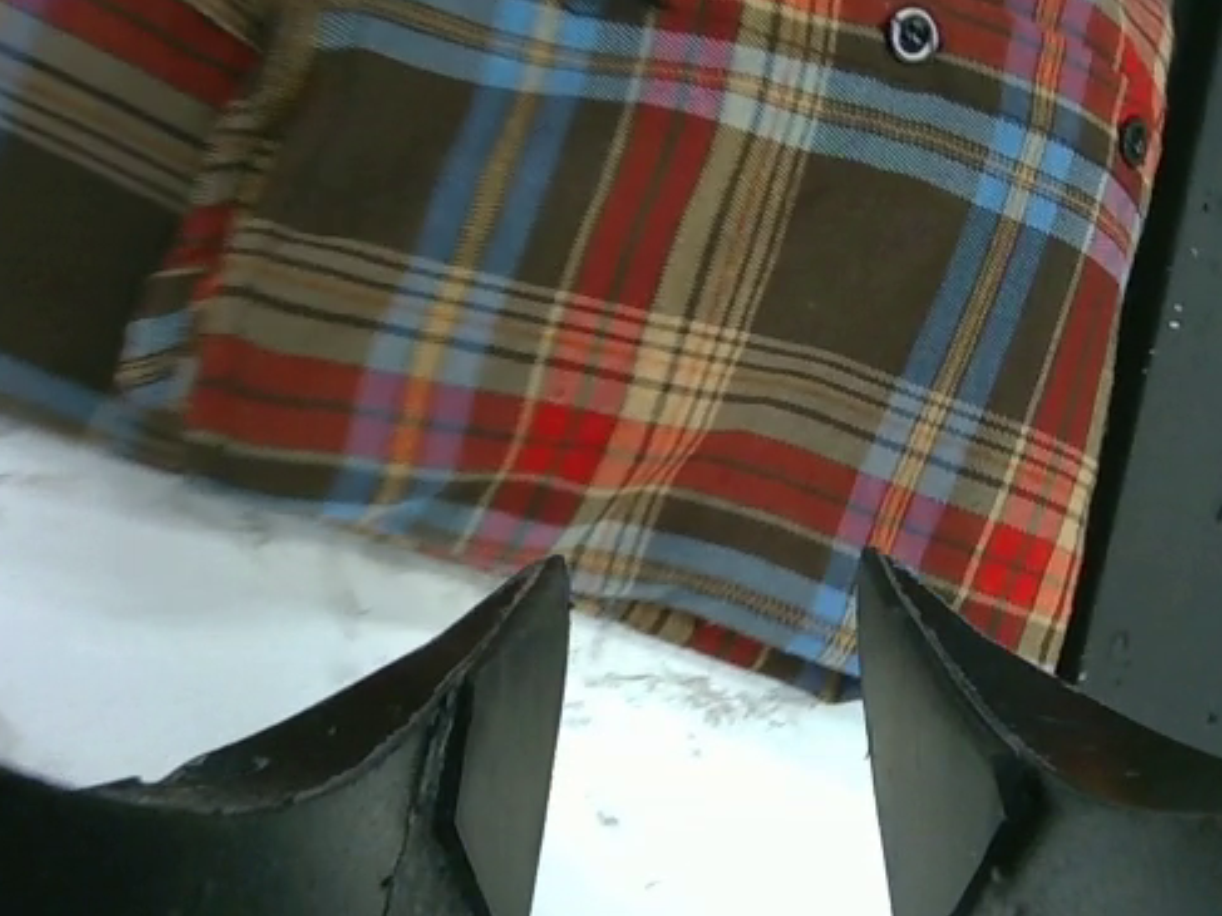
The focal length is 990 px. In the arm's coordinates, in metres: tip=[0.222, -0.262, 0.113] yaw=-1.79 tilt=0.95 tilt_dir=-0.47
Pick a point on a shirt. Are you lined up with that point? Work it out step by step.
Shirt: at (658, 229)
Where the gripper would land if it went straight down: (602, 549)
Error right in the picture ≈ 0.008 m
Error up in the picture ≈ 0.068 m
Picture right, in the arm's axes = (cos(yaw), sin(yaw)) = (cos(-1.79), sin(-1.79)) = (-0.217, -0.976)
Picture up, in the arm's axes = (-sin(yaw), cos(yaw)) = (0.976, -0.217)
Move = error right * picture right + error up * picture up = 0.008 * (-0.217, -0.976) + 0.068 * (0.976, -0.217) = (0.065, -0.023) m
Goal = tip + move = (0.222, -0.262) + (0.065, -0.023) = (0.287, -0.285) m
Distance to move = sqrt(0.065^2 + (-0.023)^2) = 0.069 m
Lined up (within 0.02 m)? 0.069 >= 0.02, so no
